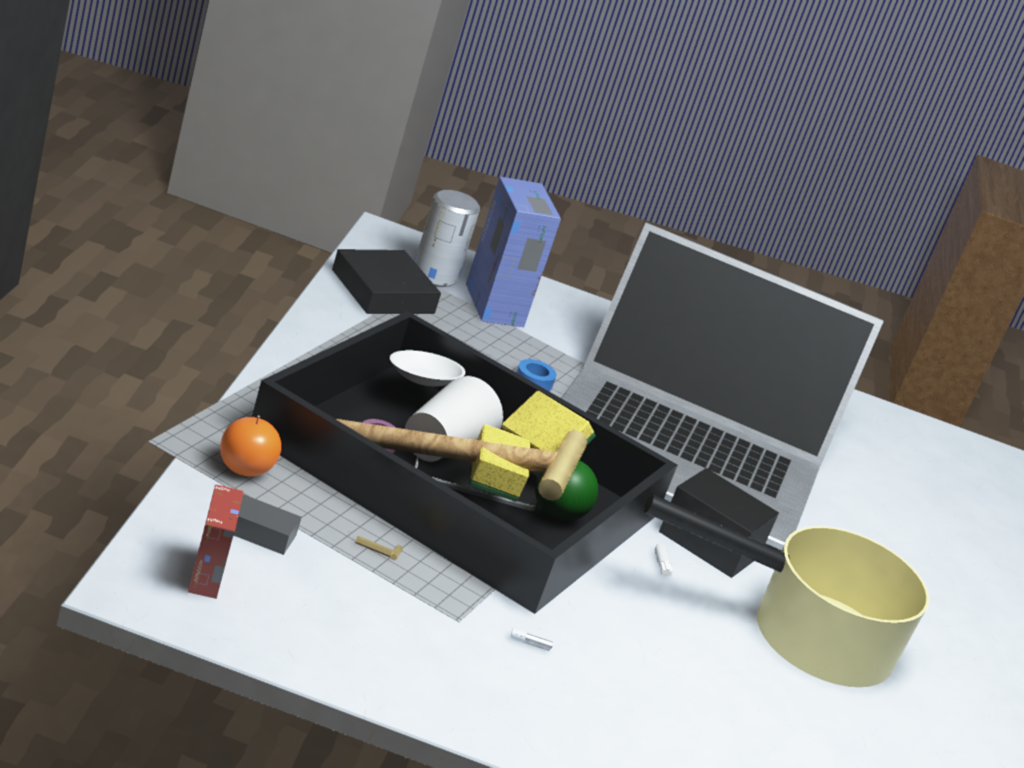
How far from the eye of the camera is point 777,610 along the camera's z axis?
6.598 ft

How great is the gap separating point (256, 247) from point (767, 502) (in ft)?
8.067

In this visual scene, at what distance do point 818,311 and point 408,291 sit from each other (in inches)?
21.36

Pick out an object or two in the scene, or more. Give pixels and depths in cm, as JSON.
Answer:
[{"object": "box", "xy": [512, 252], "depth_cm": 243.6}, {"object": "cup", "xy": [458, 411], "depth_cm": 210.6}]

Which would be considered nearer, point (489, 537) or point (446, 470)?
point (489, 537)

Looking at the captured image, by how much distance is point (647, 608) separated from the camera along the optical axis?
2.016 meters

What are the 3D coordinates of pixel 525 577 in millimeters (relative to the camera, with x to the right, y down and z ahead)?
(14, 206, 1935)

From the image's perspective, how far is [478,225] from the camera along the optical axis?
195.84 inches

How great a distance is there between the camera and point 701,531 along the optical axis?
198.5cm

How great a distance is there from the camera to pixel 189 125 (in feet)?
14.741

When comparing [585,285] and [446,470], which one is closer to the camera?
[446,470]

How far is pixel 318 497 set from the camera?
2.012 metres

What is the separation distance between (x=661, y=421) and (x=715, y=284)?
20.4cm

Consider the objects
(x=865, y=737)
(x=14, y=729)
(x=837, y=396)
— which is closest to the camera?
(x=865, y=737)

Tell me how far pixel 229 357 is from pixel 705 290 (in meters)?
1.809

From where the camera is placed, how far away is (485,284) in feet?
8.158

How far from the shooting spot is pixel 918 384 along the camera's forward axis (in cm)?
466.1

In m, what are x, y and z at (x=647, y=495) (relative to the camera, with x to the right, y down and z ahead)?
(0.156, 0.129, 2.102)
